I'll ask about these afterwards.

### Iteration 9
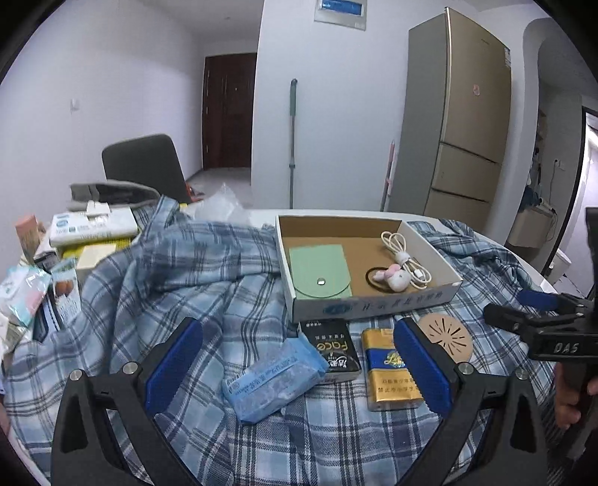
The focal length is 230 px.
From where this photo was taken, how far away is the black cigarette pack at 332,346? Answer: Roughly 0.193 metres.

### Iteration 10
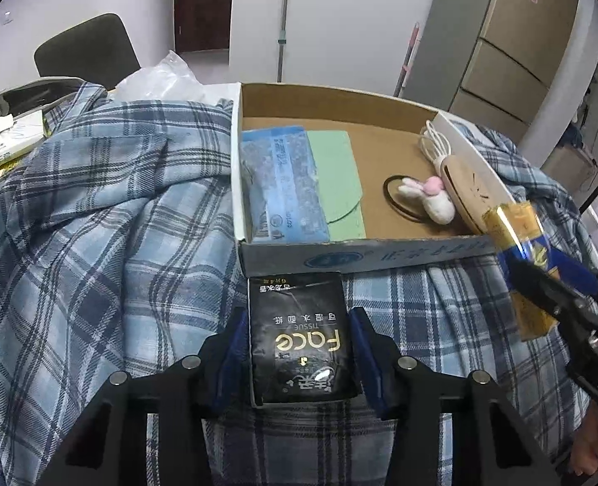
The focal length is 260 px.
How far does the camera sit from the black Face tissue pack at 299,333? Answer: Roughly 0.109 metres.
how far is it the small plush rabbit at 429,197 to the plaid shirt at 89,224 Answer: Roughly 0.242 metres.
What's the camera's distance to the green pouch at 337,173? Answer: Roughly 0.164 metres.

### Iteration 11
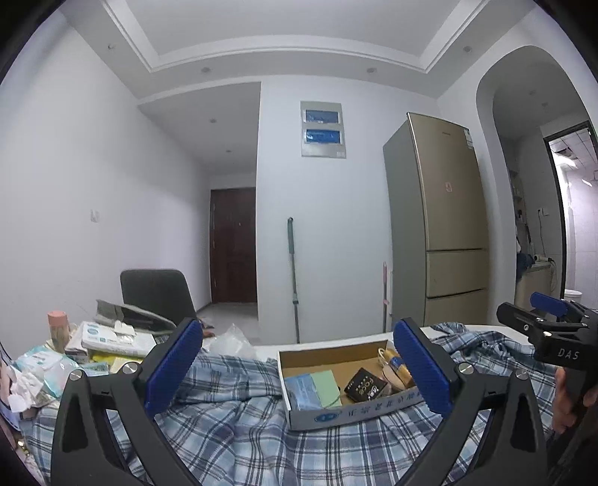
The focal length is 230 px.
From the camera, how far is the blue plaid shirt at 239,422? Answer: Roughly 0.237 metres.
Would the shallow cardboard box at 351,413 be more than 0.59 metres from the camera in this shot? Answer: Nope.
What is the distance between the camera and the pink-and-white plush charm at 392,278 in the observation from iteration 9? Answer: Roughly 0.279 metres.
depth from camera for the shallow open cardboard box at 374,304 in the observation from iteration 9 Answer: Roughly 0.234 metres.
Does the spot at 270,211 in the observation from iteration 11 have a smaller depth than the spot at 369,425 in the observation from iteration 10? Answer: Nope.
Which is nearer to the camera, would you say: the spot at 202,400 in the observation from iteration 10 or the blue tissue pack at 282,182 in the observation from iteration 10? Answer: The spot at 202,400 in the observation from iteration 10.
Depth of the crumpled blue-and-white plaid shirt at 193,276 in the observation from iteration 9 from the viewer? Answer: Roughly 0.252 metres.
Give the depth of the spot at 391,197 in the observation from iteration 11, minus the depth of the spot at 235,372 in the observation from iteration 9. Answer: 1.315 metres.
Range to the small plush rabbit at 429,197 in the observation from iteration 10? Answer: Roughly 0.176 metres.
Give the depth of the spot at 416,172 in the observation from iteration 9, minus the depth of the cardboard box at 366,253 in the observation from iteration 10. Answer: 0.989 metres.
